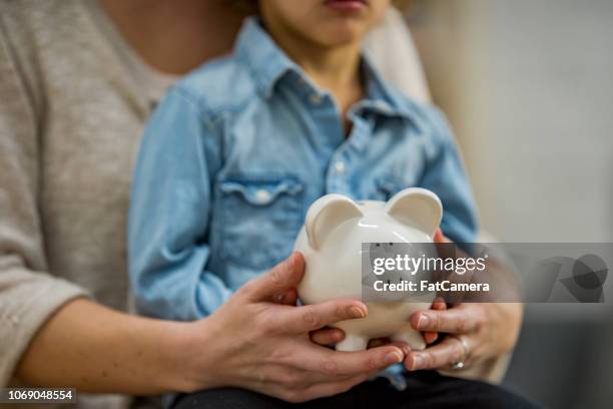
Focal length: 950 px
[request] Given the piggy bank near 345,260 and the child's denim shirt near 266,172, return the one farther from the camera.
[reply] The child's denim shirt is the farther one.
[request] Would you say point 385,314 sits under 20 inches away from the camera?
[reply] No
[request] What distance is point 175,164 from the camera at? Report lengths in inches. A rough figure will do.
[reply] Maybe 34 inches.
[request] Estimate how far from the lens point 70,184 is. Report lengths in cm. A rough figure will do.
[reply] Looks like 93 centimeters.
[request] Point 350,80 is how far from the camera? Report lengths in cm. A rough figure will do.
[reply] It's 100 centimeters away.
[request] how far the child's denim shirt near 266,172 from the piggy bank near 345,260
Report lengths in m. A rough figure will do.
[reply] Somewhere around 0.23 meters.
